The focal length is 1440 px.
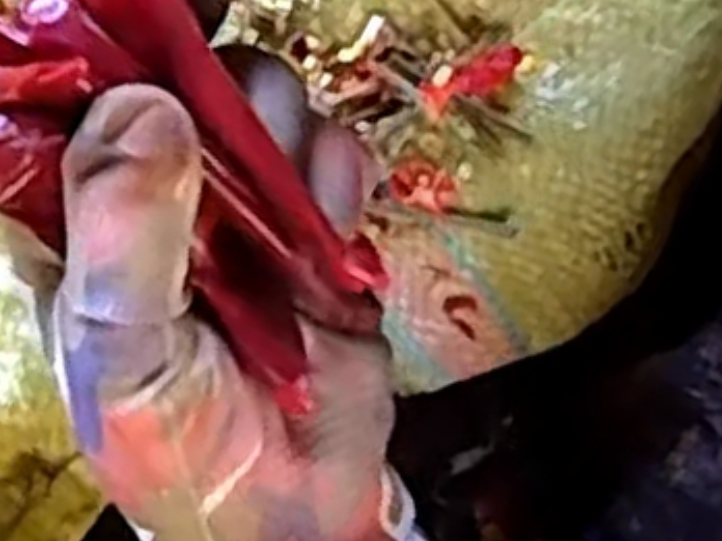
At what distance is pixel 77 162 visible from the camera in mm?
259

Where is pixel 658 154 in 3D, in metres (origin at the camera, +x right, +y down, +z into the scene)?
(0.079, -0.031, 0.385)

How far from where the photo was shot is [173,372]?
0.893 ft

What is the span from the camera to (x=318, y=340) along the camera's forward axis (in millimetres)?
307

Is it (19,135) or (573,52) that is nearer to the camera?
(19,135)

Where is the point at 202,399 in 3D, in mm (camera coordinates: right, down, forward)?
(-31, 25, 278)

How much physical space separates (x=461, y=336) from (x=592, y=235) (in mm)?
46

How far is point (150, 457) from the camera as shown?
280 millimetres

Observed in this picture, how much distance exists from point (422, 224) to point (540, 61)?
2.22 inches

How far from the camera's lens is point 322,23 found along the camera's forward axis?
37.9cm

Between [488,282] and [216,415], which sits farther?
[488,282]

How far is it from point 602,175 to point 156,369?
156 mm

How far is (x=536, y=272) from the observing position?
0.385 m

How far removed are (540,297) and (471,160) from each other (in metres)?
0.043

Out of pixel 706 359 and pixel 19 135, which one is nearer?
pixel 19 135

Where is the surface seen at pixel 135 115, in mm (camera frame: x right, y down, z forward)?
(-39, -27, 251)

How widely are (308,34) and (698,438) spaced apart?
0.153 meters

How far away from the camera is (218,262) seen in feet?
0.920

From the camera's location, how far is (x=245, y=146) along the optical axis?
0.271 metres

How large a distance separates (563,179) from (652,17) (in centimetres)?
4.9

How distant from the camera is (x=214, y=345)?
28.2 cm
